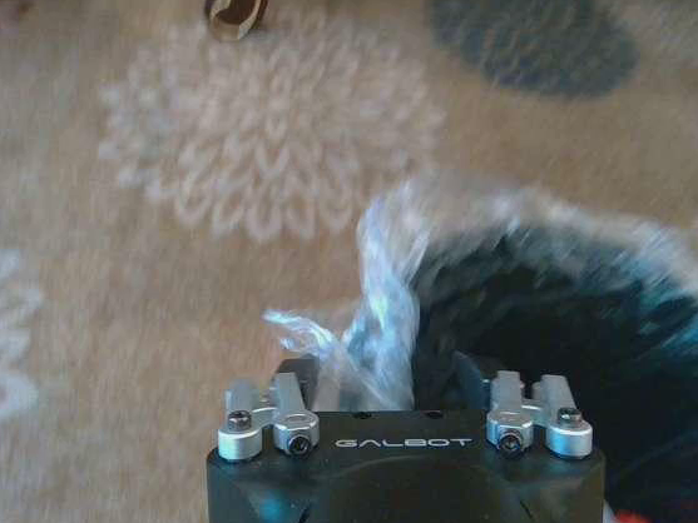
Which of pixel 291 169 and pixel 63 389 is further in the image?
pixel 291 169

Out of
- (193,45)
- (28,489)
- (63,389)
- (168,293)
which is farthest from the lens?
(193,45)

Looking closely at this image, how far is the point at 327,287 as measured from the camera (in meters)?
0.536

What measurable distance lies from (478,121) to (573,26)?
33.7 centimetres

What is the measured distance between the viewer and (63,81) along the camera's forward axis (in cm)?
65.7

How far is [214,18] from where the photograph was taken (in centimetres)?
71.3

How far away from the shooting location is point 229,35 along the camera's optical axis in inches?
29.04

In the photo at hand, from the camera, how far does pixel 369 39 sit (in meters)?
0.768

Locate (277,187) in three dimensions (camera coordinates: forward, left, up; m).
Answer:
(0.600, 0.086, 0.090)

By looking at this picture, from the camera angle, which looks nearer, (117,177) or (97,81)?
(117,177)

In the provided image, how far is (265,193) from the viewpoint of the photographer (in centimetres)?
59.4

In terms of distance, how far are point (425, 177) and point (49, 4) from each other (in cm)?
61.8

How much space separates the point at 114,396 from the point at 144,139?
32.3 cm

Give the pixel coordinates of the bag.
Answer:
(380, 324)

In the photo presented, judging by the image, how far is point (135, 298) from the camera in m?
0.507

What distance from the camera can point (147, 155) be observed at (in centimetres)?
60.6

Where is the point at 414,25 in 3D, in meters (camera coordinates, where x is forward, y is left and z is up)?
(0.800, -0.107, 0.388)

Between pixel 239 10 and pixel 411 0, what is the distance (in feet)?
1.016
